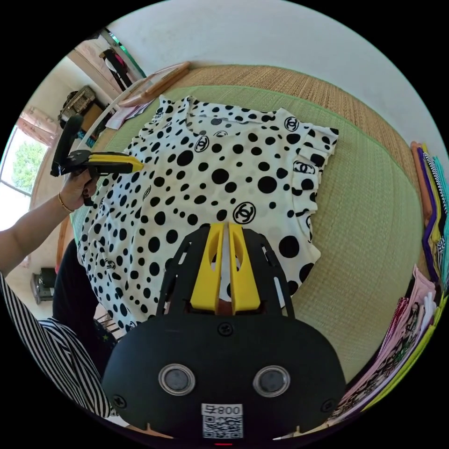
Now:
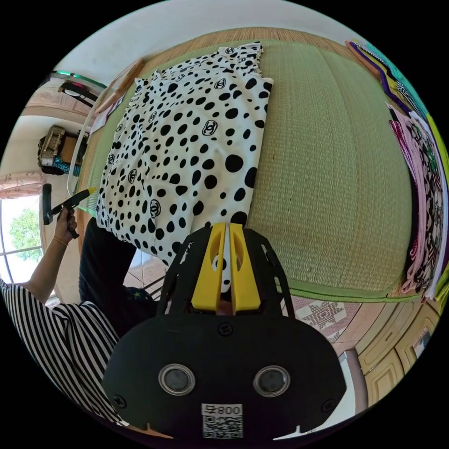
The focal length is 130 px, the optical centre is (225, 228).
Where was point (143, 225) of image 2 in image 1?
[122, 322]
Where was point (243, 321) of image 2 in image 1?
on the gripper
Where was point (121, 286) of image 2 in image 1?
[93, 323]
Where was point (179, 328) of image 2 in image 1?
on the gripper
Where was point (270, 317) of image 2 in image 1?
on the gripper
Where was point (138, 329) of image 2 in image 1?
on the gripper
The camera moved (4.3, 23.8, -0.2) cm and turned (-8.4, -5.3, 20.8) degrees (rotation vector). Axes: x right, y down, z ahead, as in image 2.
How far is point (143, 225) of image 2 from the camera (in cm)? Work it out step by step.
Same point in image 1: (122, 322)
Lens distortion: too large to triangulate
Depth by eye: about 23.1 cm
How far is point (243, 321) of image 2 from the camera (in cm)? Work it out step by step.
Same point in image 1: it moves with the camera, so can't triangulate
Depth by eye: about 4.7 cm
